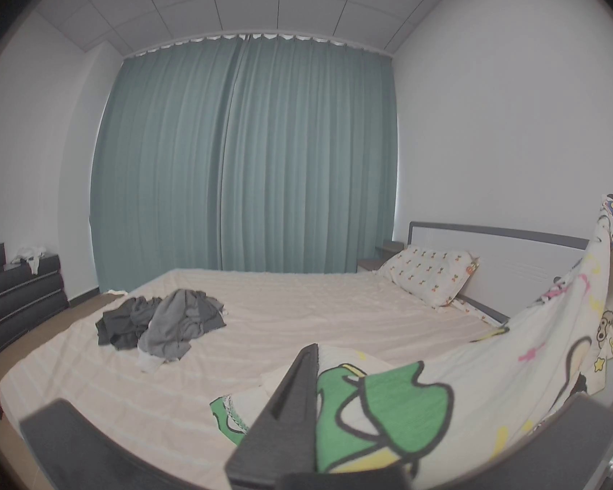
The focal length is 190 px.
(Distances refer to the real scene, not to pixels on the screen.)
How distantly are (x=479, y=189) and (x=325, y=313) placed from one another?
1126 mm

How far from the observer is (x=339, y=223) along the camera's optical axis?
1.738m

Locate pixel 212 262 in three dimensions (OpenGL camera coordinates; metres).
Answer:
(-0.856, -0.157, -1.606)

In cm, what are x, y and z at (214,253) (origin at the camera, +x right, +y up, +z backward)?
(-82.7, -7.2, -159.8)

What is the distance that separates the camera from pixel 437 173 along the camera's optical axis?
117.5cm

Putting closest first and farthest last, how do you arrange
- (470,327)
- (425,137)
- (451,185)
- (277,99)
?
(470,327)
(451,185)
(425,137)
(277,99)

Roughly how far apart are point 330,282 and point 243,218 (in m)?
0.942

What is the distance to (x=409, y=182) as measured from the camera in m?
1.529

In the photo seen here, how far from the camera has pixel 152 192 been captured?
1463mm

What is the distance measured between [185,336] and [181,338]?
0.020m

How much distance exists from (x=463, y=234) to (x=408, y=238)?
0.595 m

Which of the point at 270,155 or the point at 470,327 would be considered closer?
the point at 470,327

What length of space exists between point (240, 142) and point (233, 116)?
27.8 centimetres

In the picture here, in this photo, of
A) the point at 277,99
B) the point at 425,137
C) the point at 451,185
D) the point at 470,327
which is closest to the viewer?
the point at 470,327

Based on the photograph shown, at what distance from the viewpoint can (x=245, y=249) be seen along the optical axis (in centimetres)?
164.9

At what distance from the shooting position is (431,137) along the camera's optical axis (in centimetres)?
119.1

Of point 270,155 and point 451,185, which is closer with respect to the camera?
point 451,185

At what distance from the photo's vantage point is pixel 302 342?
1.917 ft

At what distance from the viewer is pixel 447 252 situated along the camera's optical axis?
971 millimetres

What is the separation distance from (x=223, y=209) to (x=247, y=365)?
1.385m

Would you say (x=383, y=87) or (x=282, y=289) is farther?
(x=383, y=87)

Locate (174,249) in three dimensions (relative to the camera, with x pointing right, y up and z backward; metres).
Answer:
(-1.241, -0.034, -1.555)

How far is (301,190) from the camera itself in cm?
164.1
